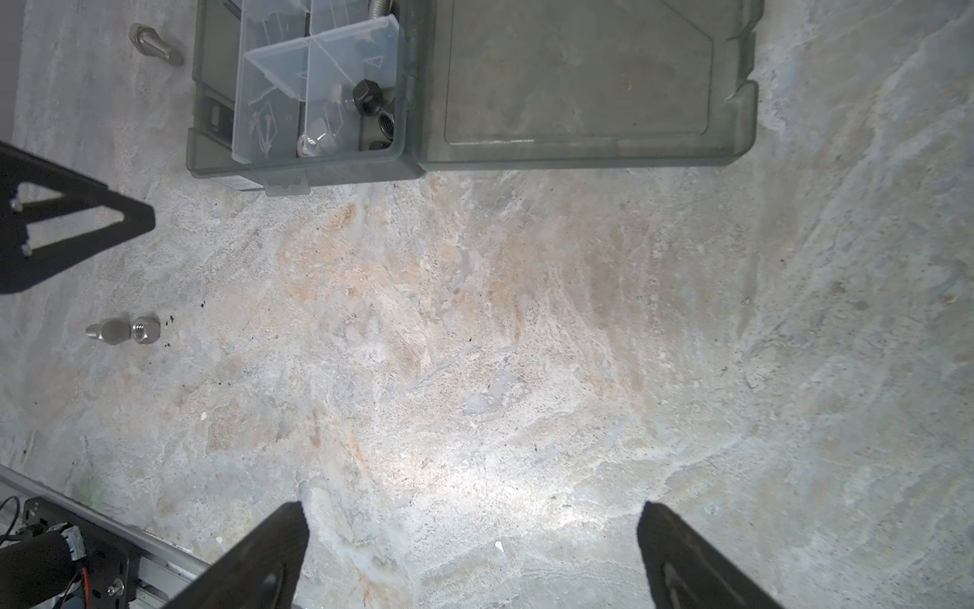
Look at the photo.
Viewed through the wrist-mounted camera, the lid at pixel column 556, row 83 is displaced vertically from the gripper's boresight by 12.2 cm up.
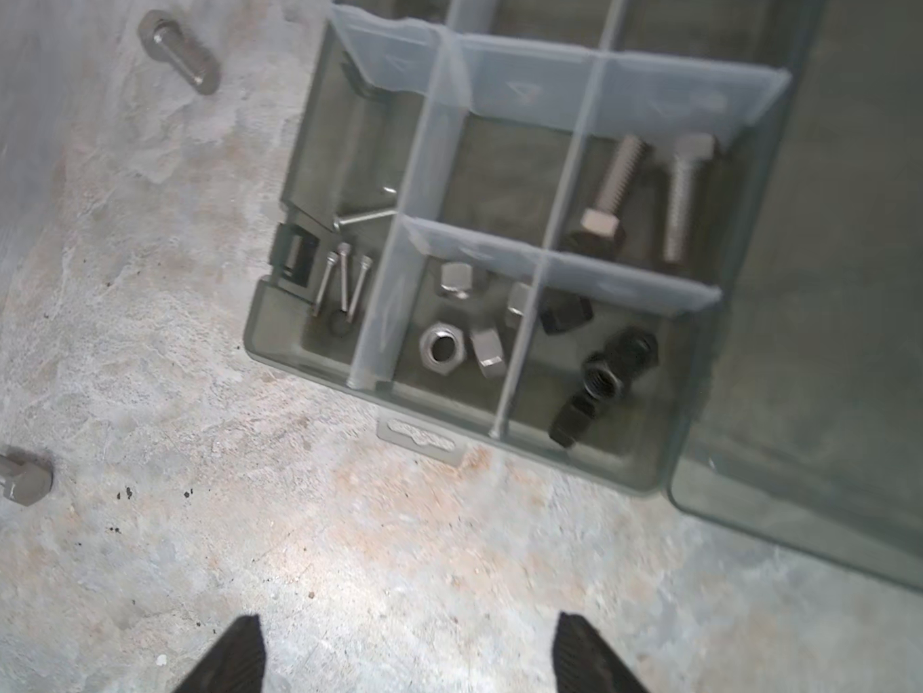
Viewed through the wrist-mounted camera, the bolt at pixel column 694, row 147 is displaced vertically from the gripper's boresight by 8.2 cm up.
